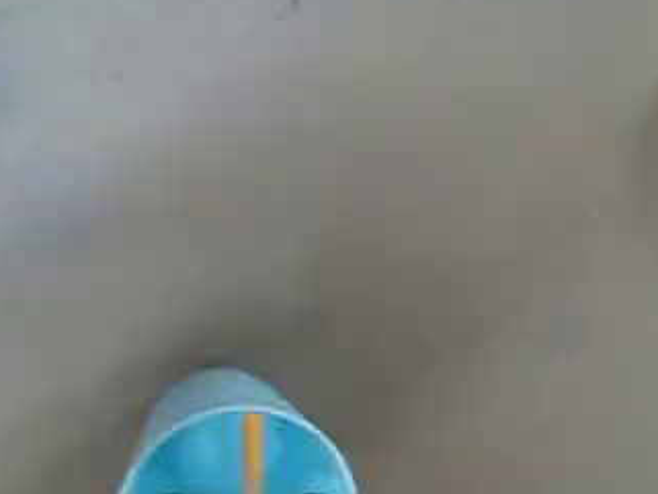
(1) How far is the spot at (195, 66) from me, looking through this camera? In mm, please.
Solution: Roughly 303 mm from the viewpoint.
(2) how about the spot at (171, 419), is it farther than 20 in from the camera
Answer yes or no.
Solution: No
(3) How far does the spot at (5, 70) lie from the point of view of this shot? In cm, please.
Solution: About 28.8 cm from the camera.
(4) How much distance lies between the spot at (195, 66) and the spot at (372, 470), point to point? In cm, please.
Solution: That's roughly 18.3 cm.
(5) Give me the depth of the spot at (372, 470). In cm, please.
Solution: Looks like 34.1 cm.
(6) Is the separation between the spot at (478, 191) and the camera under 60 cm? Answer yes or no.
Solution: Yes
